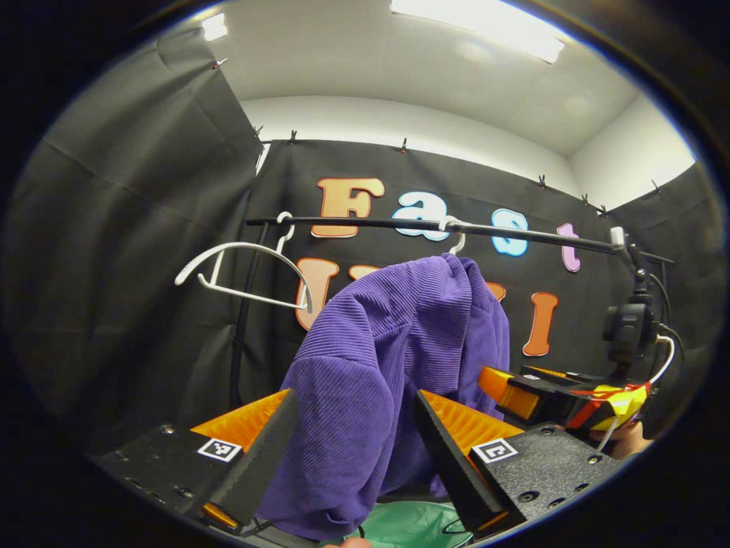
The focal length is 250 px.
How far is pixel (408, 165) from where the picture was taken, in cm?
94.9 cm

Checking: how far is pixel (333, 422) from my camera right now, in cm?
17.2 cm

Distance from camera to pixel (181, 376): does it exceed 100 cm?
No

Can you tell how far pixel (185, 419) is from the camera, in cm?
52.2 cm

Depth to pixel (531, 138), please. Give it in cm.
153.0 cm

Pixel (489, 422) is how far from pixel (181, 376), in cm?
89.3 cm

